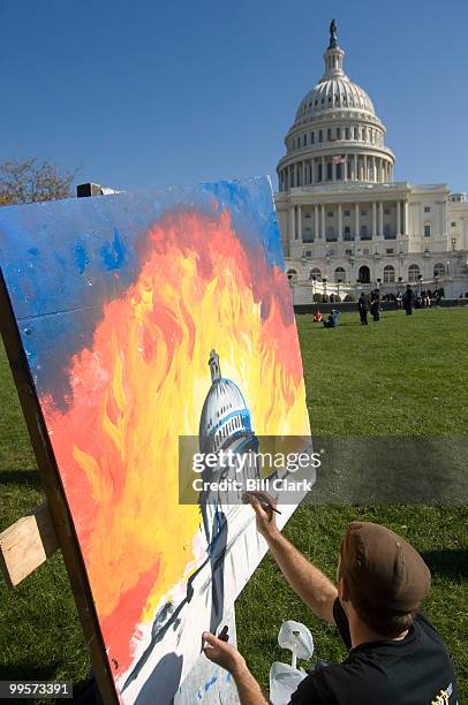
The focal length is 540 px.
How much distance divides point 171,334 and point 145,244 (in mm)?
270

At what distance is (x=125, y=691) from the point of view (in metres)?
1.26

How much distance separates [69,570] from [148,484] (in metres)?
0.30

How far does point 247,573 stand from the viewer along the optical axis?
197cm

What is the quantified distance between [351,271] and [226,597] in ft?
233

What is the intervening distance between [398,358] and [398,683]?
39.2ft

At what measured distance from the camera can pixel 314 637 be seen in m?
3.04

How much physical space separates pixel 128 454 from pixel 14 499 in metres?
4.12

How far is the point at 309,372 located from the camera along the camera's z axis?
11.4 m

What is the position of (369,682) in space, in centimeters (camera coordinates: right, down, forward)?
(32, 79, 128)

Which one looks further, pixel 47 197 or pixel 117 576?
pixel 47 197

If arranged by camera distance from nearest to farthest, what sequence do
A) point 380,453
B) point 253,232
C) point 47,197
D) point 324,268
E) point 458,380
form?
point 253,232 → point 380,453 → point 458,380 → point 47,197 → point 324,268

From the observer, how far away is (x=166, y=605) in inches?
57.4

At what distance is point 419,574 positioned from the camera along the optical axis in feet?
4.45

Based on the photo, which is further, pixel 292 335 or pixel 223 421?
pixel 292 335

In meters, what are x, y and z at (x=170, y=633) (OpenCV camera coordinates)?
(-0.17, 0.76, 1.46)

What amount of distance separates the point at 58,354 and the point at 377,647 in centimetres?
107

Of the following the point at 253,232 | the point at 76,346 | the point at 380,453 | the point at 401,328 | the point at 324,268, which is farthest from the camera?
the point at 324,268

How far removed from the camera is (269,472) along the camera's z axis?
229cm

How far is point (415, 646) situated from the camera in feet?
4.53

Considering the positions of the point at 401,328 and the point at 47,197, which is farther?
the point at 47,197

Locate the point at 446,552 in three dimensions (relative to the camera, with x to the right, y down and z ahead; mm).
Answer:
(1537, 1445, 3885)

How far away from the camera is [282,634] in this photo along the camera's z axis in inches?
84.2
